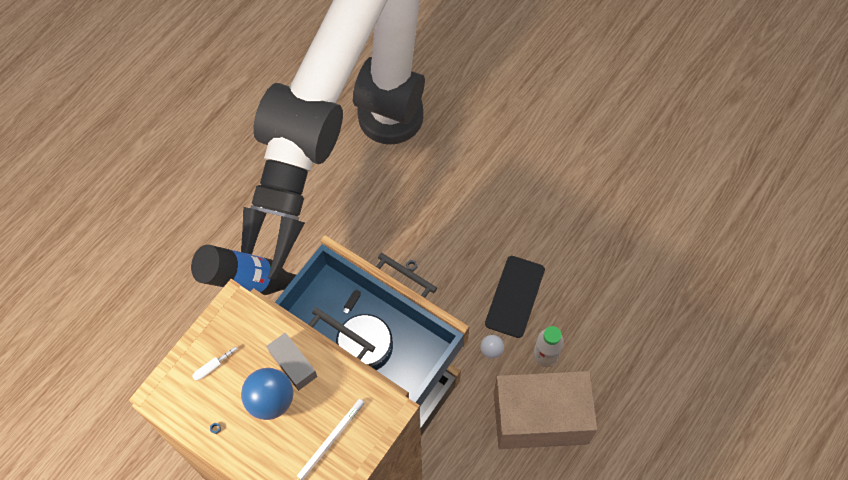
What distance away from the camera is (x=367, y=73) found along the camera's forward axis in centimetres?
187.1

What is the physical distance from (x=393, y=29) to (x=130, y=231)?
0.646 meters

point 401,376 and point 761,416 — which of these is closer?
point 401,376

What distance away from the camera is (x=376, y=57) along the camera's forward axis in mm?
1822

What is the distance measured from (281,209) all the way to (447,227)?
0.443 m

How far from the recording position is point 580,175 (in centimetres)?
193.9

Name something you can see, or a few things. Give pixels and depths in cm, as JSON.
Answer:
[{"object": "phone", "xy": [515, 296], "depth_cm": 181.7}, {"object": "plug", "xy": [212, 365], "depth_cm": 128.9}]

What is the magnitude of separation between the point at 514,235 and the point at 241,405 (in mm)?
767

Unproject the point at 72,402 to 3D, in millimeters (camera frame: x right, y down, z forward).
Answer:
(-630, 291, 1742)

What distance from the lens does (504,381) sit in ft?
5.418

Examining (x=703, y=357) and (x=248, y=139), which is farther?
(x=248, y=139)

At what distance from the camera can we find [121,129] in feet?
6.537

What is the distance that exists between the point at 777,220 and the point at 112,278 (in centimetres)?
128.6

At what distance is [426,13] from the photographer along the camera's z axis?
2.117 m

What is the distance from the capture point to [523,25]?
2101 mm

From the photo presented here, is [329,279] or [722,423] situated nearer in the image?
[329,279]

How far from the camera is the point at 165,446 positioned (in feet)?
5.599

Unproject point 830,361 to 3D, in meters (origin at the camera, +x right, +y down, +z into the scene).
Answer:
(0.739, 0.221, 1.767)
